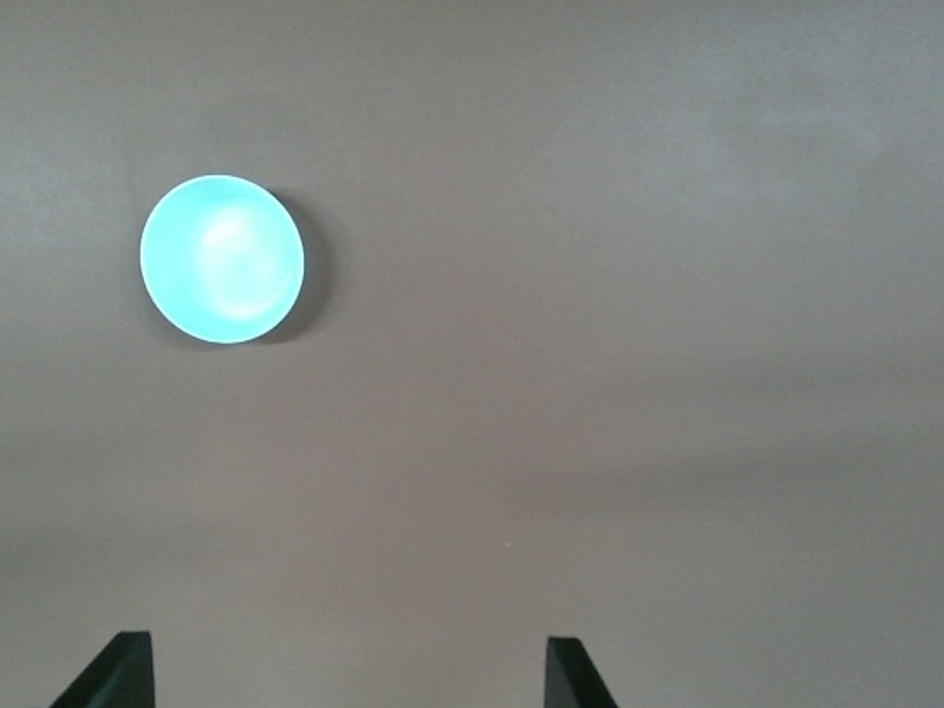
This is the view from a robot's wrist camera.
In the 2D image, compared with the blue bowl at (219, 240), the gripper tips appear lower.
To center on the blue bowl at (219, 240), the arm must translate left.
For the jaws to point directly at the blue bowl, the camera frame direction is up.
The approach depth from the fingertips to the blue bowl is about 38.1 cm.
